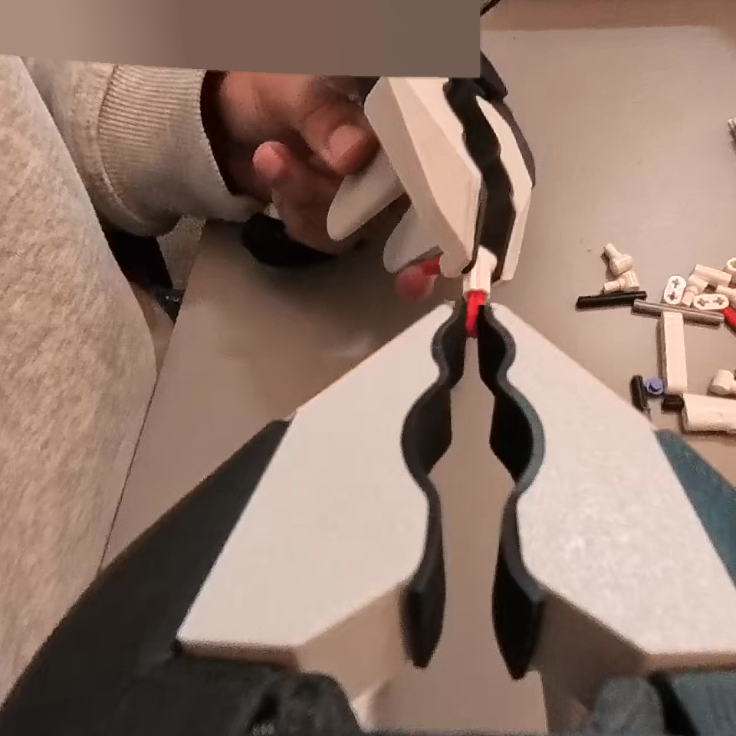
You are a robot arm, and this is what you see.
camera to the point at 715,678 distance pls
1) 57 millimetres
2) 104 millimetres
1) 57 millimetres
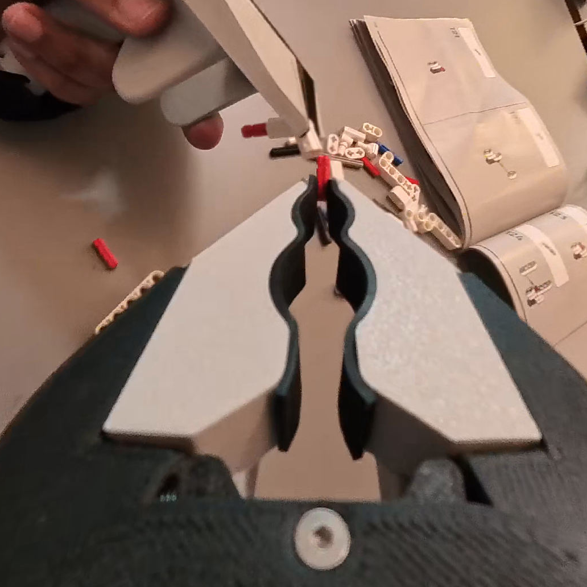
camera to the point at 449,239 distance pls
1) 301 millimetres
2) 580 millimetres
1) 301 millimetres
